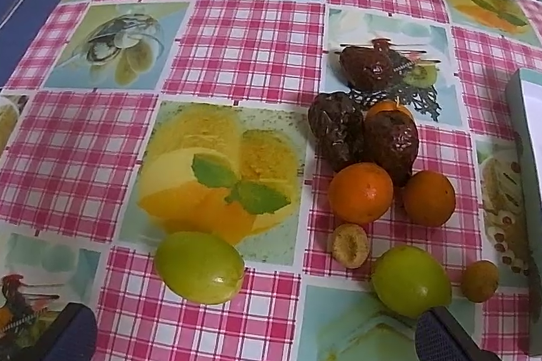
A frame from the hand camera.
Q1. Quick check: width of the green fruit seen at (199, 265)?
A1. 4.9 centimetres

